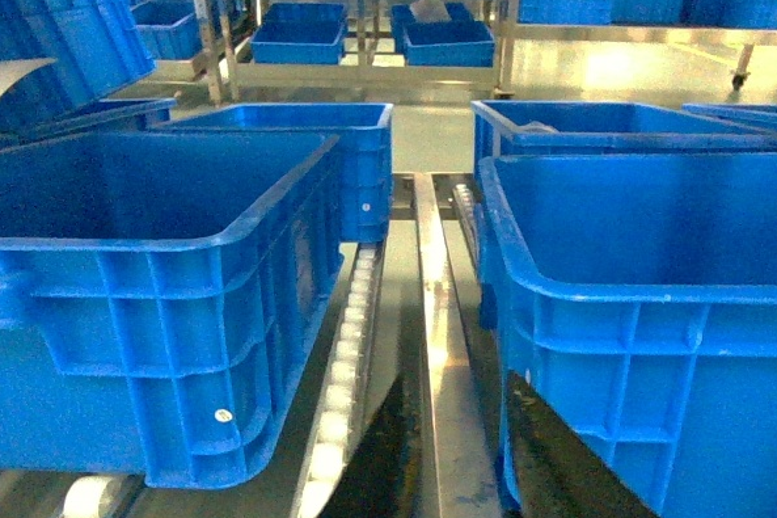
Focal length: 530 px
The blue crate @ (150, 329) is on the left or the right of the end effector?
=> Left
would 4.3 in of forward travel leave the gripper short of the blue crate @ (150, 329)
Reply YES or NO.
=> YES
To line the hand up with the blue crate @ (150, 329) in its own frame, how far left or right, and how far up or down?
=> Left: 5.8 in, down: 4.0 in
